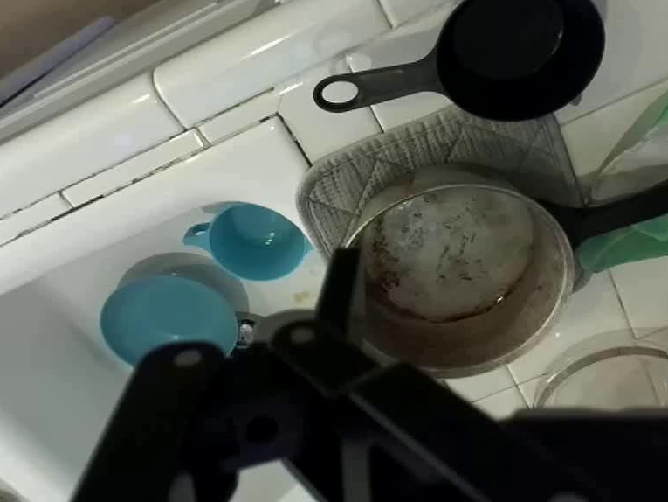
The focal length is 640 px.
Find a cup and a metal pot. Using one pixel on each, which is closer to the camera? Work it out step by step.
Cup: at (250, 238), depth ≈ 65.1 cm
Metal pot: at (467, 247), depth ≈ 48.7 cm
Depths: 48.7 < 65.1
Closer to the camera: metal pot
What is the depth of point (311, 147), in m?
0.45
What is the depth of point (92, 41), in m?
1.02
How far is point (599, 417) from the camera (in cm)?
9.6
